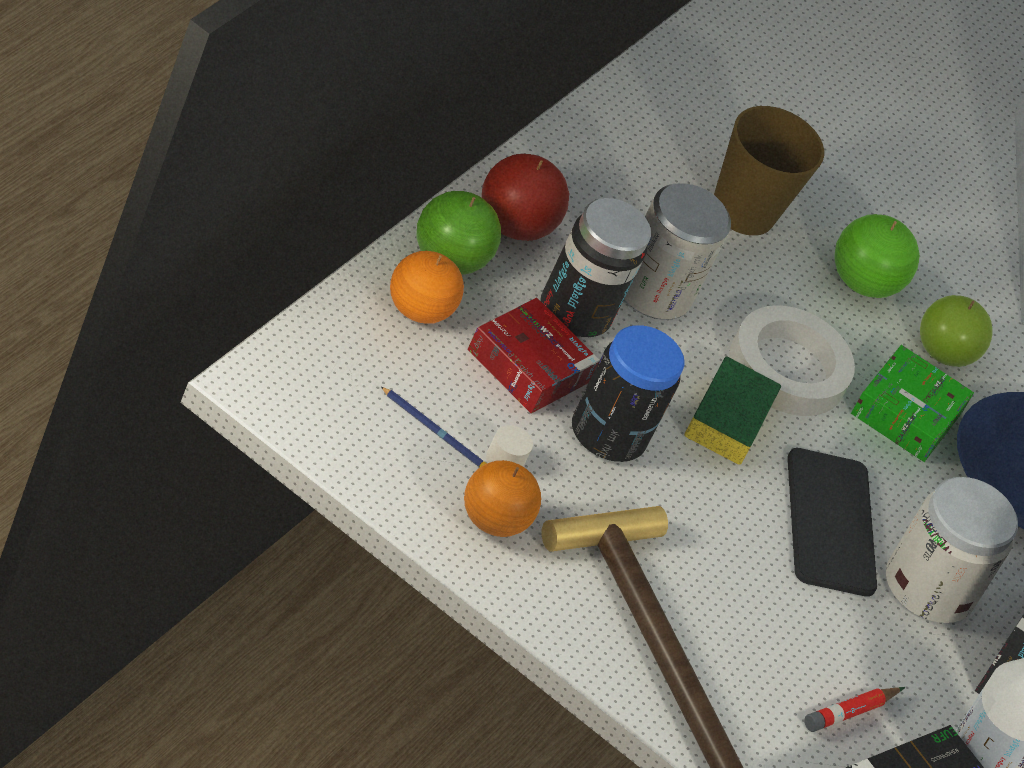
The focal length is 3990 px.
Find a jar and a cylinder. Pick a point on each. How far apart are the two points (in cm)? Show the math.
Jar: pixel (628, 393), depth ≈ 342.0 cm
Cylinder: pixel (510, 445), depth ≈ 342.2 cm
Offset across the image ≈ 11.0 cm
Depth offset = 342.2 - 342.0 = 0.2 cm
Distance = √(offset across the image² + depth offset²) = √(11.0² + 0.2²) = 11.0 cm
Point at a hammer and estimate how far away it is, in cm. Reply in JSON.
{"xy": [647, 612], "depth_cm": 334.8}
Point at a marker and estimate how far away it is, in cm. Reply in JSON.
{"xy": [849, 708], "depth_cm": 336.0}
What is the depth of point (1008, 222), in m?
3.88
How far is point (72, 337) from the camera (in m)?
4.43
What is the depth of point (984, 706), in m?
3.27
